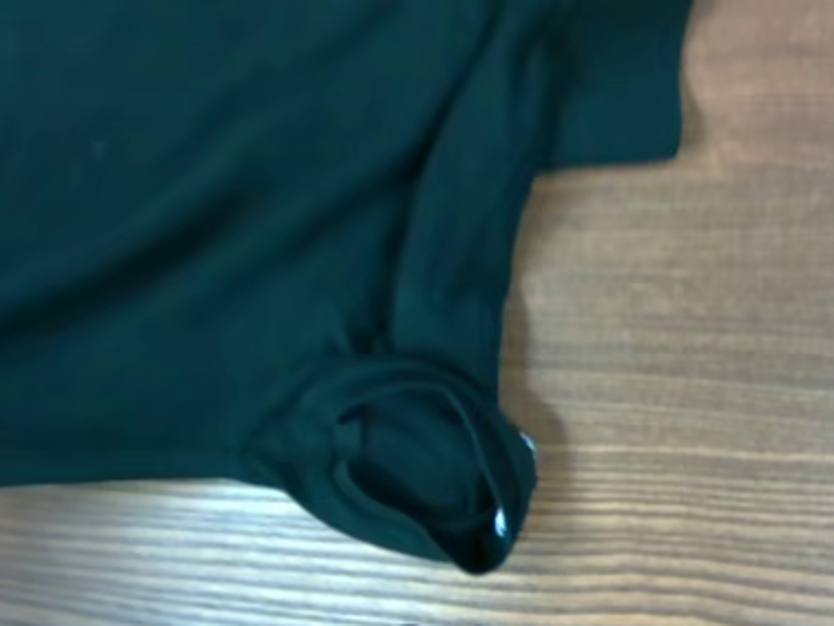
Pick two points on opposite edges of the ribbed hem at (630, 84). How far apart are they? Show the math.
Real span ≈ 5.2 cm
Opposite edges: (562, 79), (679, 88)
Apparent span = sqrt((679 - 562)^2 + (88 - 79)^2) = 117 px
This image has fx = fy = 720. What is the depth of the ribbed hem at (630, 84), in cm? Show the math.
Depth = focal length * real span / apparent span = 720 * 5.2 / 117 = 32.0 cm
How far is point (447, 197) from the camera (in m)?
0.331
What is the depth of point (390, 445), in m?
0.339
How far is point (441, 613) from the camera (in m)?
0.336
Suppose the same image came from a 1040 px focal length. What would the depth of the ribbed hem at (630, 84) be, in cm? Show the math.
Depth = focal length * real span / apparent span = 1040 * 5.2 / 117 = 46.2 cm
